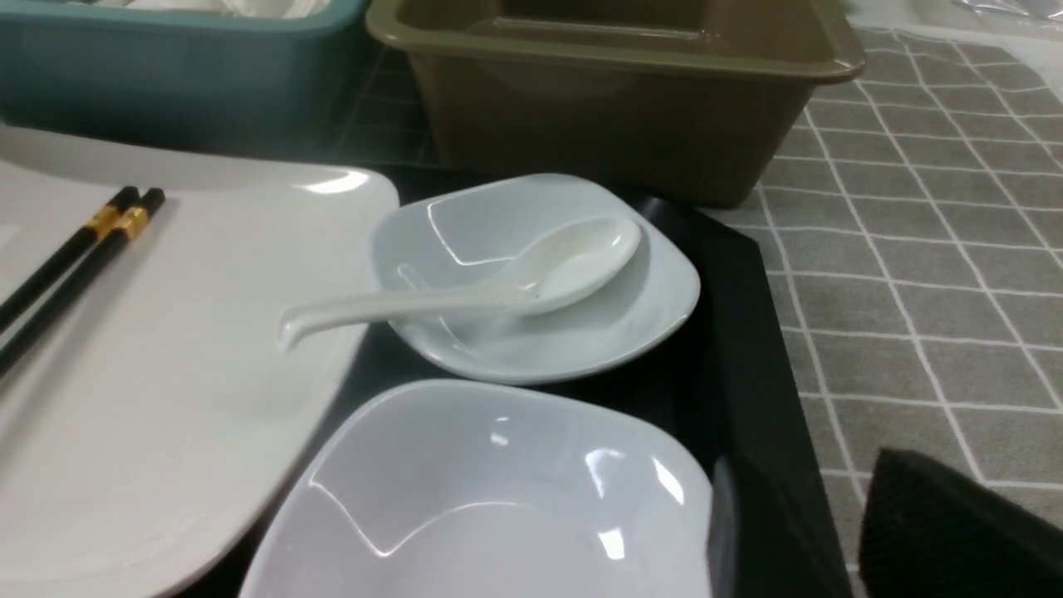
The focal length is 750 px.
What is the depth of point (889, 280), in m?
0.36
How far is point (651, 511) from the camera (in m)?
0.24
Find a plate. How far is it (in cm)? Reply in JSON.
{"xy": [485, 491], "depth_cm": 25.7}
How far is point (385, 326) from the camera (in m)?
0.32
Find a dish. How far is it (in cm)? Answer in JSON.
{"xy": [160, 412], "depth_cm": 27.9}
